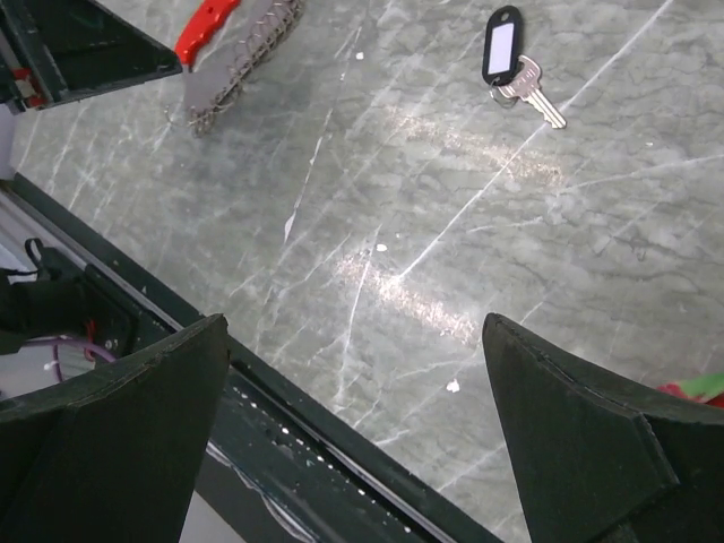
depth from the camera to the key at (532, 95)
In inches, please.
10.5in
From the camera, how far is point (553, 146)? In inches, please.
10.3in
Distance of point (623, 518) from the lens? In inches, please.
2.8in
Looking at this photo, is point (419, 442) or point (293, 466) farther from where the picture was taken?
Point (293, 466)
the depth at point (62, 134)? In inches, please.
21.3in
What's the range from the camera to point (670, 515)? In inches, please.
2.4in
